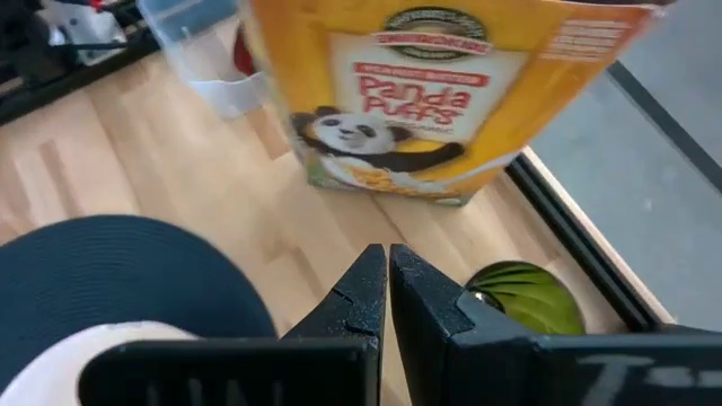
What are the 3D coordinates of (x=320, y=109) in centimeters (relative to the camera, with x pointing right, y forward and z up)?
(-2.6, 24.5, 6.1)

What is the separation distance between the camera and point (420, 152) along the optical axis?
0.279 metres

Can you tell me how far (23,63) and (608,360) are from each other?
536 mm

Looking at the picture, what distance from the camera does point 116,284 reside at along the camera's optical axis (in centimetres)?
36.3

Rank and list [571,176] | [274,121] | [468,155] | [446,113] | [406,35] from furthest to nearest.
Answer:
[571,176], [274,121], [468,155], [446,113], [406,35]

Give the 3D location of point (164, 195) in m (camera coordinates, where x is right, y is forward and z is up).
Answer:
(-0.211, 0.394, 0.007)

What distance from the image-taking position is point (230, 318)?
1.165ft

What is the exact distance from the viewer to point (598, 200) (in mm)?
1283

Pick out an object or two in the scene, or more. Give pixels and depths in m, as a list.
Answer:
- box (451,90): 0.197 m
- green cup (521,297): 0.254 m

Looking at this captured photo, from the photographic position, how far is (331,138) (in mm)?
284

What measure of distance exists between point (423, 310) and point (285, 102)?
0.674 ft

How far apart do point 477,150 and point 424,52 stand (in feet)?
0.356

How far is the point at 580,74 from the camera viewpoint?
17.1 centimetres

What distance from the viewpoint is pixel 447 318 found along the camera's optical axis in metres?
0.064

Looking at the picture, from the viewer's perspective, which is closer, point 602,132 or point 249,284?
point 249,284

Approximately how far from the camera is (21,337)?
34.9cm

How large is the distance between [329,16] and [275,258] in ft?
0.877

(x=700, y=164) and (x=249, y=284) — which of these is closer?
(x=249, y=284)
